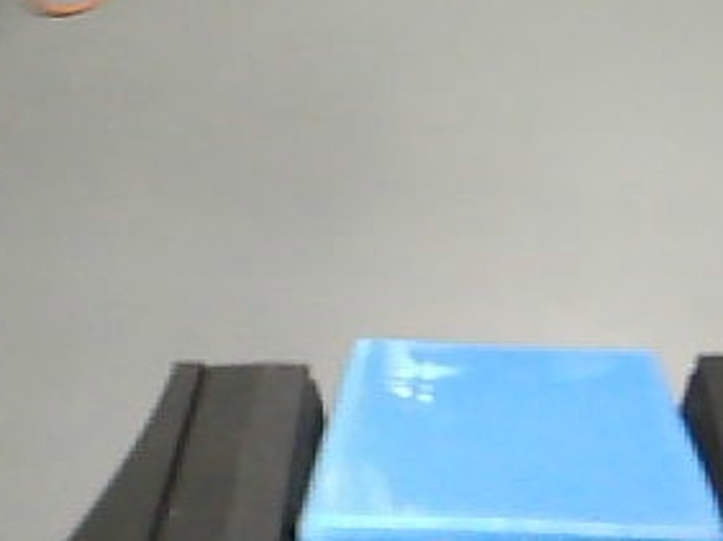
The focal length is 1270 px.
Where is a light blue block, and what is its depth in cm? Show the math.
Position in the image: (460, 449)
Edges: (303, 515), (719, 515)
Size in the image = 719 - 303 = 416 px
Real size ≈ 3.0 cm
Distance from the camera = focal length × real size / size in the image = 1270 × 3.0 / 416 = 9.2 cm
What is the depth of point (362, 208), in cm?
145.8
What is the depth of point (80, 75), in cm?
159.8
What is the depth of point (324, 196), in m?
1.469
